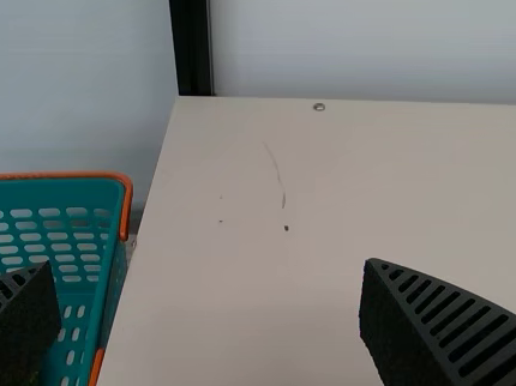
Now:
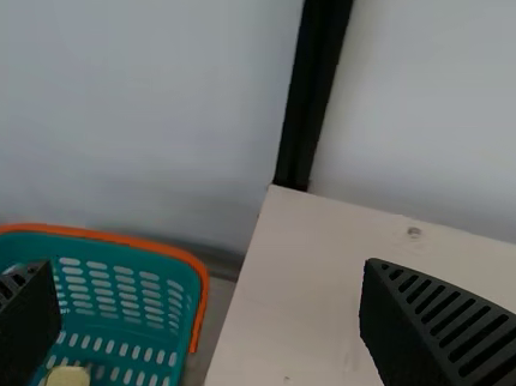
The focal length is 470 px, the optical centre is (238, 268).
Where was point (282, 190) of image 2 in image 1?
[188, 99]
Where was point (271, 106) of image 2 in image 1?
[161, 20]
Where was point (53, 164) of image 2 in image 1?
out of view
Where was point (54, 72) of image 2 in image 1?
out of view
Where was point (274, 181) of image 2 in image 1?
[179, 93]
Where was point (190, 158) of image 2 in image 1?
[99, 104]
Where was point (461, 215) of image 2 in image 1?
[362, 99]
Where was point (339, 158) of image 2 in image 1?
[236, 65]
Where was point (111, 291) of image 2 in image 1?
[42, 244]
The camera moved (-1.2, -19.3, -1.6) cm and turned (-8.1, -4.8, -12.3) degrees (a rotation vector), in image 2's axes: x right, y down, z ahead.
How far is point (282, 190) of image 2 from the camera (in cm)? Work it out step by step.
In image 1: (188, 99)
Lens distortion: small
With the camera's turn undone = (188, 99) rotated by (8.1, 4.8, 12.3) degrees = (272, 17)
Disparity in y = 17 − 190 = -173 px
Pixels from centre = 17 − 268 = -251 px
Depth = (focal length × move down − pixels from centre × move ahead) ÷ disparity = (470 × (-19.3) − (-251) × (-1.6)) ÷ (-173) = (-9071 − 401.6) ÷ (-173) = -9472.6 ÷ (-173) = 54.8 cm
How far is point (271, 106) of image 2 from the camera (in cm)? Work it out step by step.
In image 1: (161, 20)
Lens distortion: small
With the camera's turn undone = (161, 20) rotated by (8.1, 4.8, 12.3) degrees = (262, -78)
Disparity in y = -78 − 106 = -184 px
Pixels from centre = -78 − 268 = -346 px
Depth = (focal length × move down − pixels from centre × move ahead) ÷ disparity = (470 × (-19.3) − (-346) × (-1.6)) ÷ (-184) = (-9071 − 553.6) ÷ (-184) = -9624.6 ÷ (-184) = 52.3 cm
